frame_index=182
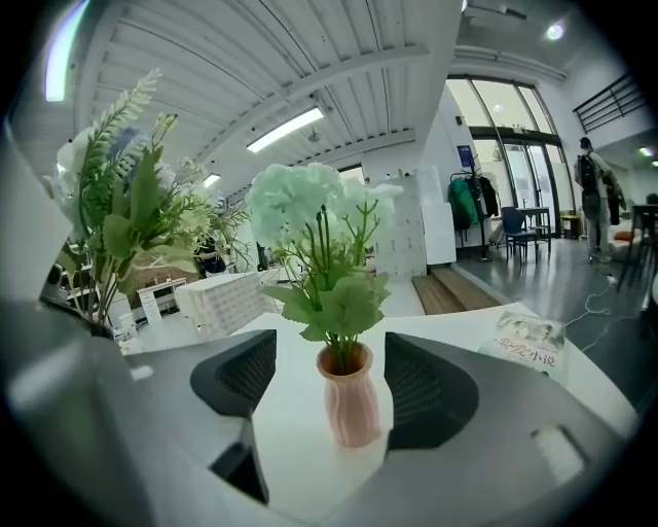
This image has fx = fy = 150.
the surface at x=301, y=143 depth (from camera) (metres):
2.64
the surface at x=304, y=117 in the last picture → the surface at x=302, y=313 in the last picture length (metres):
2.35
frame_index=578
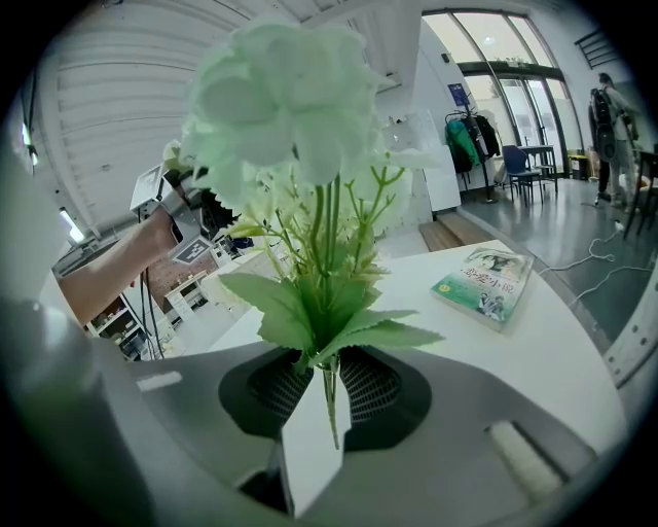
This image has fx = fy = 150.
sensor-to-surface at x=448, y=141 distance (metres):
1.95
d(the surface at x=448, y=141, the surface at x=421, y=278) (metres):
3.26
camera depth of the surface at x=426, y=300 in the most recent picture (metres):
0.26
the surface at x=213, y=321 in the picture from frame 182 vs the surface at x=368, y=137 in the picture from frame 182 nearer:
surface at x=213, y=321 in the picture from frame 182
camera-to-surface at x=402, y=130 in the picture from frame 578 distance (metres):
2.01
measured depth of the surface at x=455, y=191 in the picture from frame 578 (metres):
2.05
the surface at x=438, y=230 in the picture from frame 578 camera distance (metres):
2.07
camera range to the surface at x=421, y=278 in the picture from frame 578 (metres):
0.33
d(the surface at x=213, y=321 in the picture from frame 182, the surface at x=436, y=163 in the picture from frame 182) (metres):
4.12
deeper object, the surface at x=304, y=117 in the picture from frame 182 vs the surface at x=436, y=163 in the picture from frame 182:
surface at x=436, y=163 in the picture from frame 182
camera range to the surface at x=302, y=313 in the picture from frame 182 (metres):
0.11
